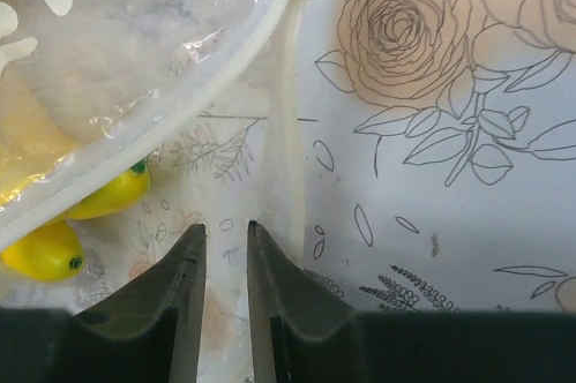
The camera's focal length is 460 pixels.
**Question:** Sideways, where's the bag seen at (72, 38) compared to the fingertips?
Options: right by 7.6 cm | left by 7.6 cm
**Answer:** left by 7.6 cm

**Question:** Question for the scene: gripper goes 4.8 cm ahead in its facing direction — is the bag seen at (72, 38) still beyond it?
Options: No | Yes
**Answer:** Yes

